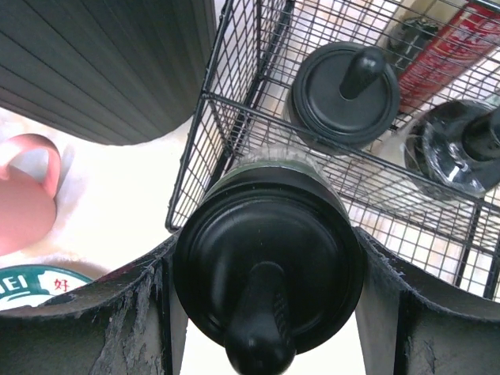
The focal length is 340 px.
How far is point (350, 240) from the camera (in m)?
0.108
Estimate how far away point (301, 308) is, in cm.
10.9
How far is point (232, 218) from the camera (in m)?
0.104
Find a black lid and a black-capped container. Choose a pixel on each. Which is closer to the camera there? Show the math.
Black lid: pixel (345, 92), depth ≈ 18.2 cm
Black-capped container: pixel (270, 259), depth ≈ 10.5 cm
Depths: 10.5 < 18.2
Answer: black-capped container
